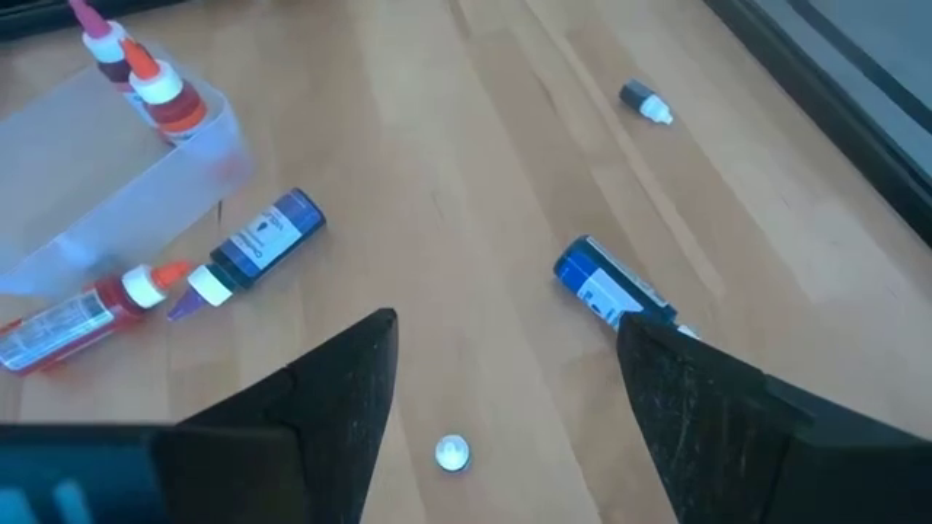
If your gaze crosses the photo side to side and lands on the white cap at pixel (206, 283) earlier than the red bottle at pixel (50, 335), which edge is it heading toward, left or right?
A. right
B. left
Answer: B. left
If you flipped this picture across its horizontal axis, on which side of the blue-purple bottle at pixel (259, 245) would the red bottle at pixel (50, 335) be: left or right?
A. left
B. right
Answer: A. left
